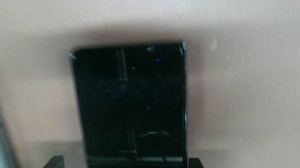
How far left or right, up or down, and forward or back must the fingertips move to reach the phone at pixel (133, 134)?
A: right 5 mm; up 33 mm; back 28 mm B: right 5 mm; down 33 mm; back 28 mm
A
